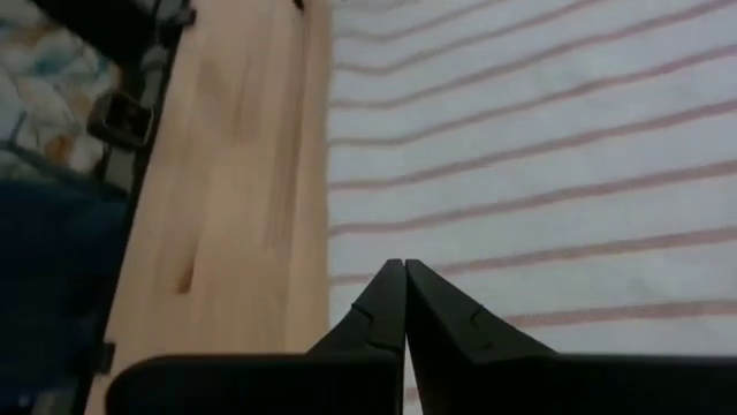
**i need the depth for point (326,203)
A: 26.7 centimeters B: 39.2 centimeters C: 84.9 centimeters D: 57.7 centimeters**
A: 26.7 centimeters

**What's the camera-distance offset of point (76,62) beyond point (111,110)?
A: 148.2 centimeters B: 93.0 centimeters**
A: 148.2 centimeters

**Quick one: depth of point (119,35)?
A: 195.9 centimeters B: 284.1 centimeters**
A: 195.9 centimeters

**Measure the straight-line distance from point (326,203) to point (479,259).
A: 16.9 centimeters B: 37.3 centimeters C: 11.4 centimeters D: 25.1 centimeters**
C: 11.4 centimeters

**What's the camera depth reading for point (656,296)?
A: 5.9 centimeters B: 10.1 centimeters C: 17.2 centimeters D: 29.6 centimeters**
C: 17.2 centimeters

